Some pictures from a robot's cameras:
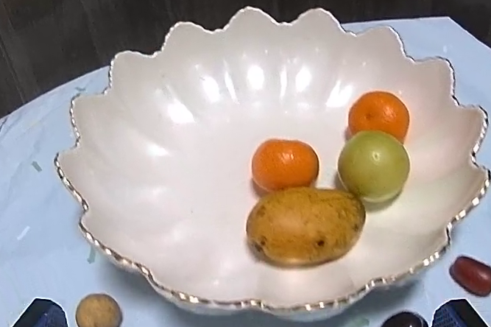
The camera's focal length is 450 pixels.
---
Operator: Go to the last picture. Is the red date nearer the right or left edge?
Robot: right
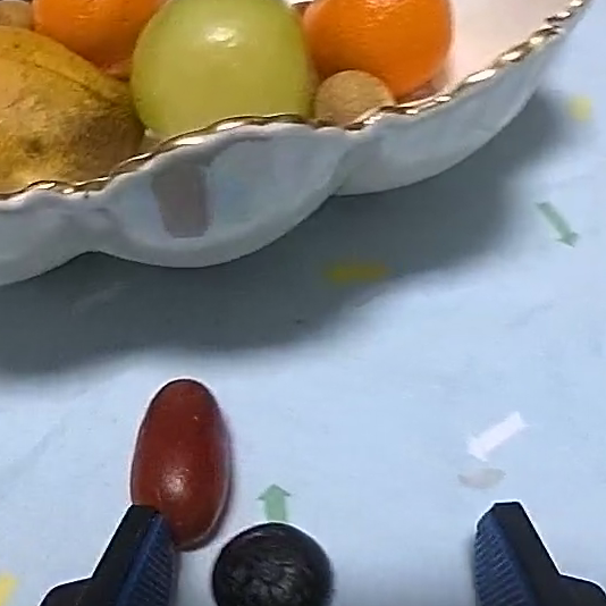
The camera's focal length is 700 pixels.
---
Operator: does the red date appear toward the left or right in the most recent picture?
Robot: left
